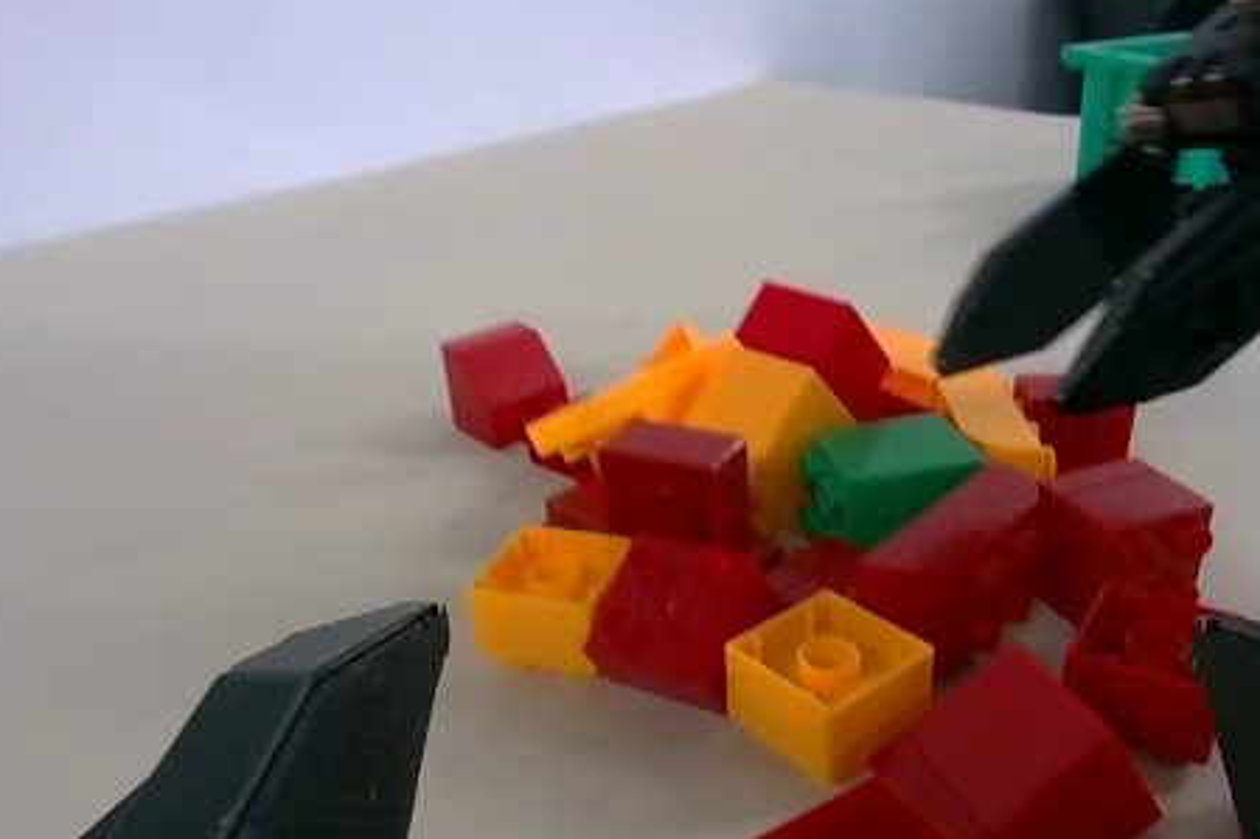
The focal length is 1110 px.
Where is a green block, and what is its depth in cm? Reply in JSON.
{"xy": [876, 475], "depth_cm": 27.4}
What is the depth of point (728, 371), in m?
0.32
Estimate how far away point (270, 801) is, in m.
0.07
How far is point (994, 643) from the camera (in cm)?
26.0
